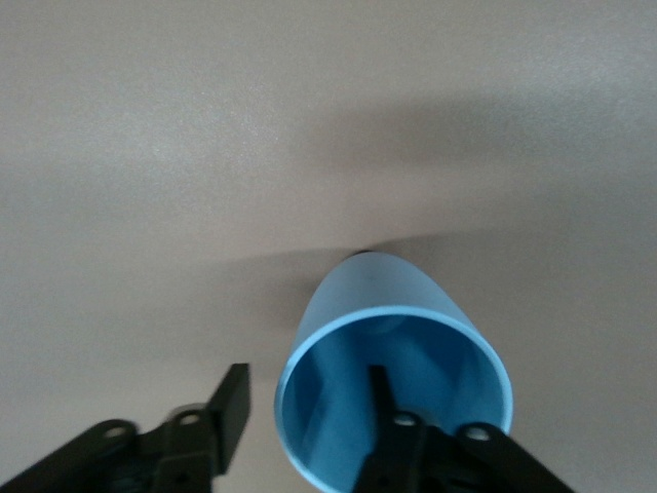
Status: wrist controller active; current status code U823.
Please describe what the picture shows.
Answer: The picture shows a light blue cup on a plain greyish surface, with two black gripper fingers at the lower edge, one of which overlaps the cup's opening.
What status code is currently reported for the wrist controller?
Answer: U823
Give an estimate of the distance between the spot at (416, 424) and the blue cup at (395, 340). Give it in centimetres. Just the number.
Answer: 9.8
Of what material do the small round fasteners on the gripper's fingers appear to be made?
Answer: Apparently metal
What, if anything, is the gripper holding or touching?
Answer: The gripper is not clearly grasping anything, although one of its fingers appears to extend into the opening of a blue cup.
